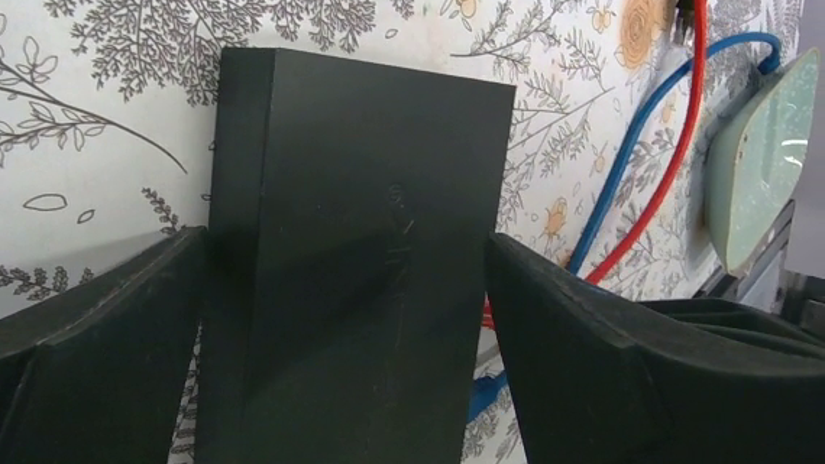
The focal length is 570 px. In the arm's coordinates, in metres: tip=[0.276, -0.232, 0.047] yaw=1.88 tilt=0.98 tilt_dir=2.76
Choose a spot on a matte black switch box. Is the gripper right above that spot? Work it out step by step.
Matte black switch box: pixel (359, 169)
Going straight down, the gripper lands at: (344, 242)
Offset right in the image ≈ 0.004 m
Offset up in the image ≈ 0.020 m
Image right, in the arm's axes = (cos(yaw), sin(yaw)) = (cos(1.88), sin(1.88)) = (-0.304, 0.953)
Image up, in the arm's axes = (-sin(yaw), cos(yaw)) = (-0.953, -0.304)
Move = offset right × image right + offset up × image up = 0.004 × (-0.304, 0.953) + 0.020 × (-0.953, -0.304) = (-0.020, -0.002) m
Target = tip + move = (0.276, -0.232) + (-0.020, -0.002) = (0.256, -0.234) m
Length of the move = √((-0.020)² + (-0.002)²) = 0.02010 m
Lined up (within 0.02 m)? 0.02010 ≥ 0.02, so no
